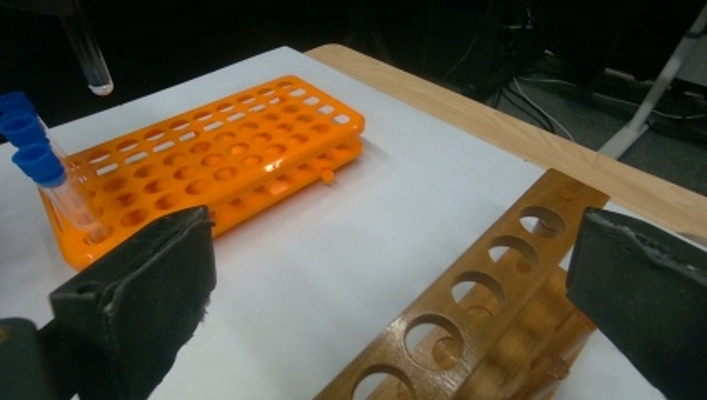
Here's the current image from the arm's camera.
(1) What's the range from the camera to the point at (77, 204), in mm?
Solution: approximately 208 mm
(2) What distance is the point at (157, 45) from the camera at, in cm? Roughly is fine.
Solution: approximately 96 cm
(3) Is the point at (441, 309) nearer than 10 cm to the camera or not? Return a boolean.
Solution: false
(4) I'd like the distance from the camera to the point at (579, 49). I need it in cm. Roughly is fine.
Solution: approximately 152 cm
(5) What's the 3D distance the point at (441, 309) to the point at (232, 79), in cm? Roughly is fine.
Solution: approximately 44 cm
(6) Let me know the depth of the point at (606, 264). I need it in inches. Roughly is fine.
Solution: approximately 3 in
